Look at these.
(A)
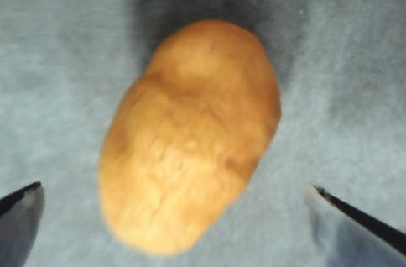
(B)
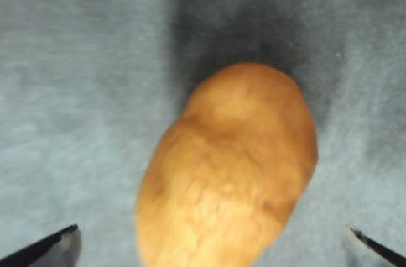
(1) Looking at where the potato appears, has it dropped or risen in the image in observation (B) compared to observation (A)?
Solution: Dropped
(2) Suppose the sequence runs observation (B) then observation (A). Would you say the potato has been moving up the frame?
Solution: Yes
